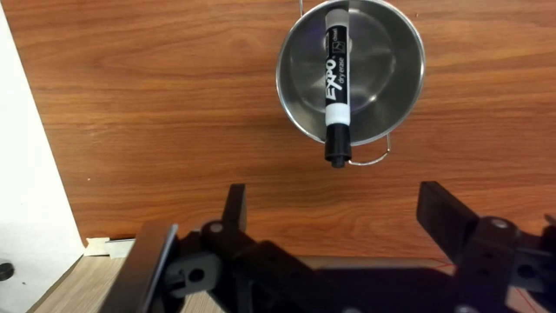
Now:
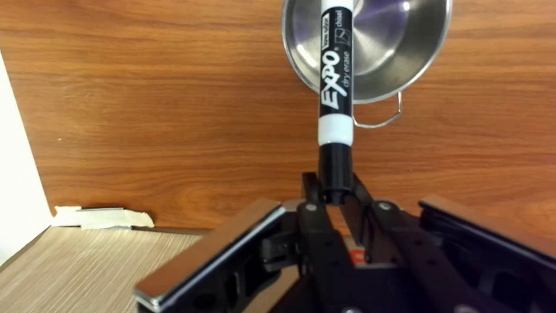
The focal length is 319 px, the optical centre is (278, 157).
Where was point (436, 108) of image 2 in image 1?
[429, 137]
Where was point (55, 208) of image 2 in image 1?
[87, 239]
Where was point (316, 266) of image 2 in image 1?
on the gripper
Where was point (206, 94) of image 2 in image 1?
[216, 134]
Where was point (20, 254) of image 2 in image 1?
[58, 283]
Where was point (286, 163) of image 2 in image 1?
[292, 192]
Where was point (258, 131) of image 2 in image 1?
[264, 165]
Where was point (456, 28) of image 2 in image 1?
[441, 65]
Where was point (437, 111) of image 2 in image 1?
[430, 139]
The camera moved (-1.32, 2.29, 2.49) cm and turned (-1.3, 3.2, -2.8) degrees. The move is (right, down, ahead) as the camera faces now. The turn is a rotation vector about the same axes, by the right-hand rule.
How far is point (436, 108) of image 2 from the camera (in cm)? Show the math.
In image 1: (429, 137)
Lens distortion: small
Corrected for the turn = (429, 137) rotated by (1.3, -3.2, 2.8) degrees = (409, 137)
Shift in y = 137 - 108 = 29 px
Pixels from centre = 137 - 157 = -20 px
Depth = (focal length * move down - pixels from centre * move ahead) / shift = (319 * 2.29 - (-20) * 2.49) / 29 = (730.51 - (-49.8)) / 29 = 780.31 / 29 = 26.9 cm
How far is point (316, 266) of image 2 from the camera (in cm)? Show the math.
In image 1: it moves with the camera, so can't triangulate
Estimated depth ~ 8.7 cm
